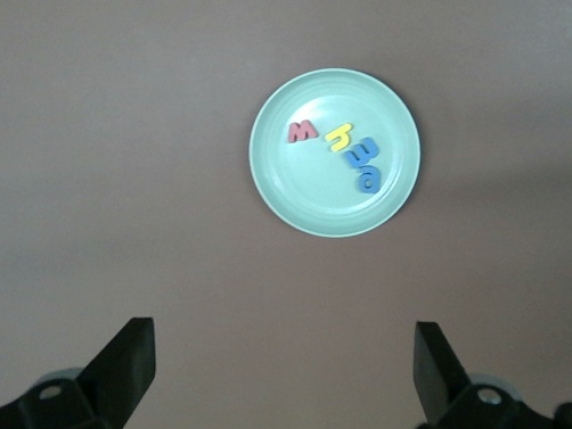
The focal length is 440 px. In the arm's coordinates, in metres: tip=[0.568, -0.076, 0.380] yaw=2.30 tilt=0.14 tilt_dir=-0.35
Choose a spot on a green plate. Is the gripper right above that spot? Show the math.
Green plate: pixel (323, 196)
Spot straight below the gripper: (342, 179)
Error right in the image ~ -0.024 m
Error up in the image ~ -0.021 m
Image right, in the arm's axes = (cos(yaw), sin(yaw)) = (cos(2.30), sin(2.30)) = (-0.666, 0.746)
Image up, in the arm's axes = (-sin(yaw), cos(yaw)) = (-0.746, -0.666)
Move = error right * image right + error up * image up = -0.024 * (-0.666, 0.746) + (-0.021) * (-0.746, -0.666) = (0.032, -0.004) m
Target = tip + move = (0.568, -0.076) + (0.032, -0.004) = (0.600, -0.080) m
Distance to move = sqrt(0.032**2 + (-0.004)**2) = 0.032 m
Lined up (within 0.02 m)? 0.032 >= 0.02, so no
